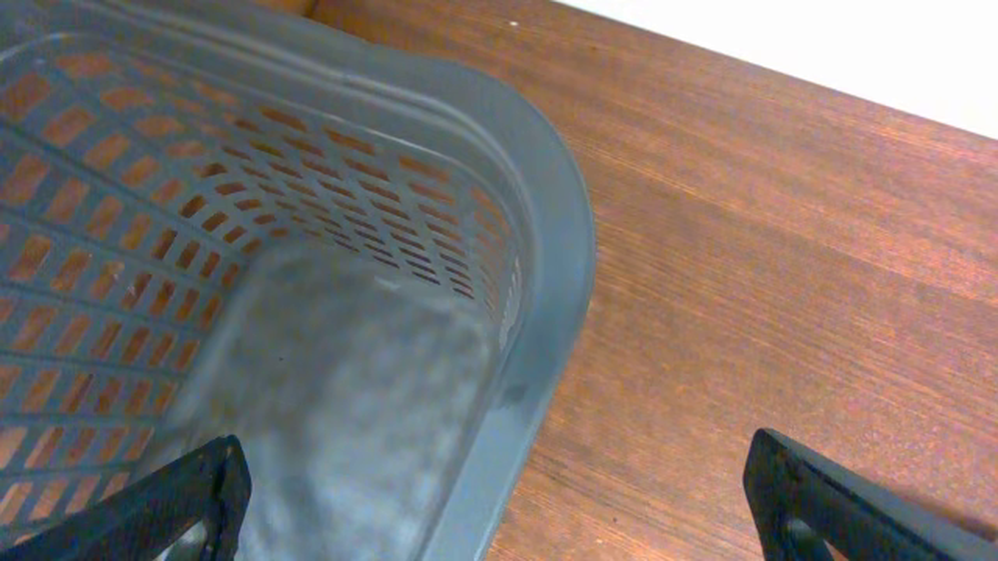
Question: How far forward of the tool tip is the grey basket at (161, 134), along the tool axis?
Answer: 233 mm

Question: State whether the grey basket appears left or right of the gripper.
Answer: Left

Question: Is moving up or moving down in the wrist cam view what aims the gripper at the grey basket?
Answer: Up

